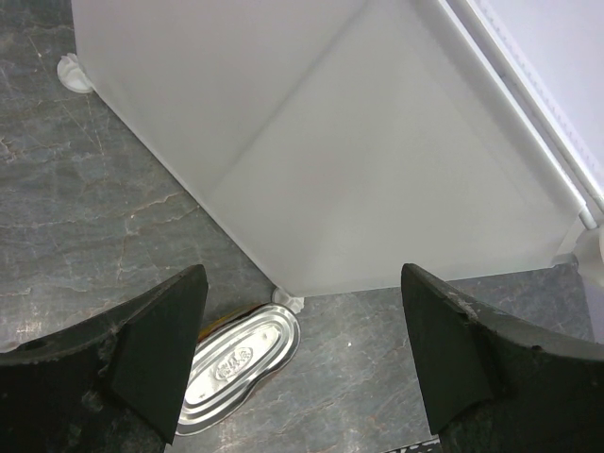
> Depth of point (161,131) from the viewer?
316 millimeters
> Q: distance between point (482,225) and point (589,242)?
41 millimeters
> Along the viewing direction, how far away is point (482,225)?
170 millimeters
> Compute the depth of point (517,437) in camera coordinates.
69 millimeters
> Now determine: point (544,46) or point (89,14), which is farther from the camera?
point (89,14)
